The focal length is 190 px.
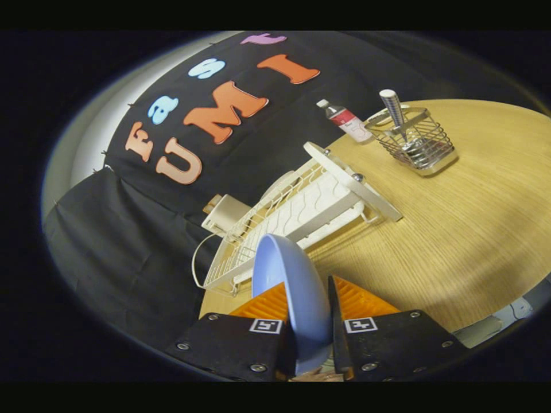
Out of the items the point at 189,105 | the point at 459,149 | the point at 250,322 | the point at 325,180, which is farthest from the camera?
the point at 189,105

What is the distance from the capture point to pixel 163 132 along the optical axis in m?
0.817

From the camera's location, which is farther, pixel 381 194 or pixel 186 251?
pixel 186 251

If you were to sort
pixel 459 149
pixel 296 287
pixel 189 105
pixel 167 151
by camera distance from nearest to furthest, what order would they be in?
pixel 296 287 < pixel 459 149 < pixel 189 105 < pixel 167 151

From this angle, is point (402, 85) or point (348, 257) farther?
point (402, 85)

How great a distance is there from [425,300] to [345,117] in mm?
457

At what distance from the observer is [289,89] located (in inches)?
24.97

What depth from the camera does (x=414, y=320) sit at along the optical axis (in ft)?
0.172

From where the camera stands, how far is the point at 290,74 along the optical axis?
591 millimetres

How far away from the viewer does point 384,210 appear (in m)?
0.174

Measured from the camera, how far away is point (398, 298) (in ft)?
0.383

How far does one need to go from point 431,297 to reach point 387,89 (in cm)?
86.8

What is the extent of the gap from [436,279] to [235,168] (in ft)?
2.959

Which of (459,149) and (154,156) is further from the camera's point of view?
(154,156)

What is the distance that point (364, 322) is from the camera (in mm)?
63

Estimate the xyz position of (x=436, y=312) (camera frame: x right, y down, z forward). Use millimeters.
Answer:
(115, 92, 78)

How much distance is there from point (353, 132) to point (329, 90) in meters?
0.381

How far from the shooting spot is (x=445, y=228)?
0.120m

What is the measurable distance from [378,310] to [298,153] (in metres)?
0.797

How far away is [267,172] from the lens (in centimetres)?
88.1

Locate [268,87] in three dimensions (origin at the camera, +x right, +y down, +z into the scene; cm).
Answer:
(-5.8, -57.2, 64.2)

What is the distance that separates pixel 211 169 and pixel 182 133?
0.906ft

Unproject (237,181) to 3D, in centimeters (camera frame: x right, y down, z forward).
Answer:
(-19.3, -14.4, 93.4)
